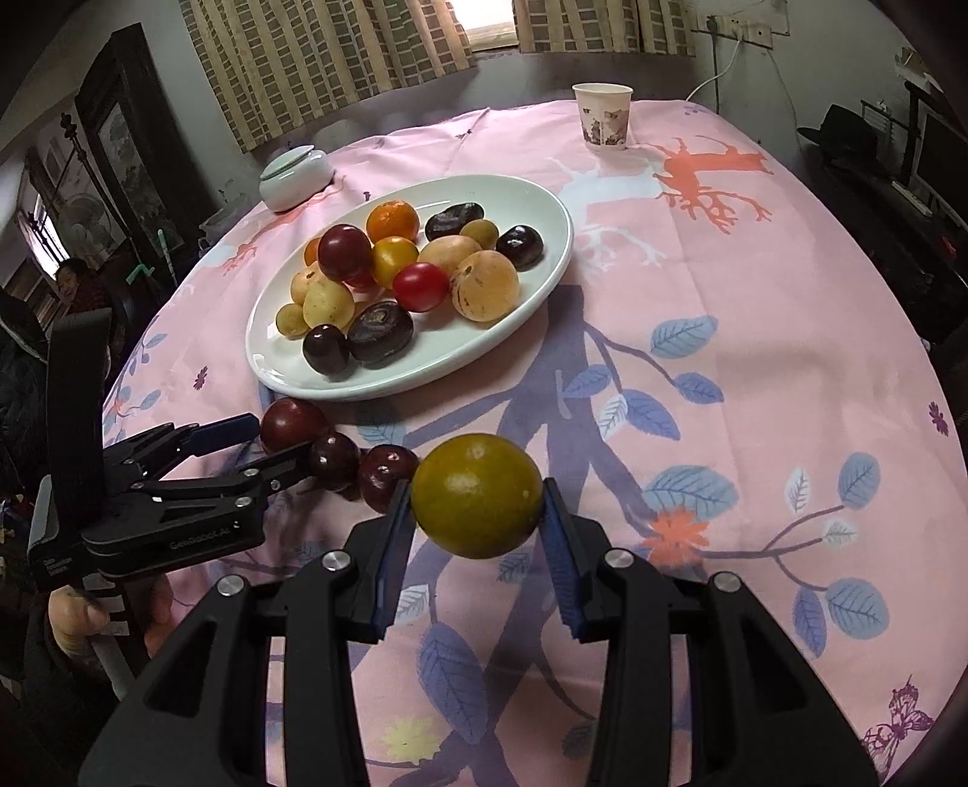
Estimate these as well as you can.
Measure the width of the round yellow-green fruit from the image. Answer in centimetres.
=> Around 3.9 cm.
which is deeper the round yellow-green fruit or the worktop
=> The worktop.
